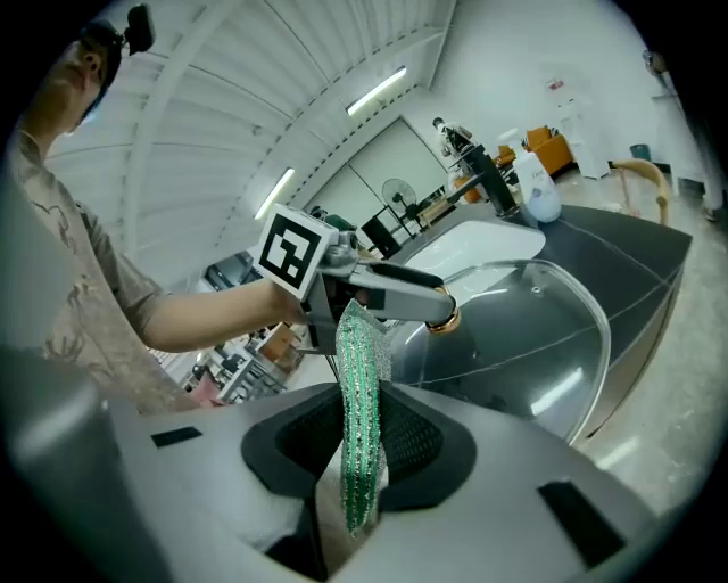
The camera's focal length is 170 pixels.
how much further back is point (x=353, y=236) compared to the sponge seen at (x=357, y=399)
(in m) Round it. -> 0.10 metres
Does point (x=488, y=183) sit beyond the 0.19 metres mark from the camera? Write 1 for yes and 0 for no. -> 1
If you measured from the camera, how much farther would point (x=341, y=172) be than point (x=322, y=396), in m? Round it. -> 3.52 metres
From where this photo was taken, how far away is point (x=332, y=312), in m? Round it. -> 0.16 metres
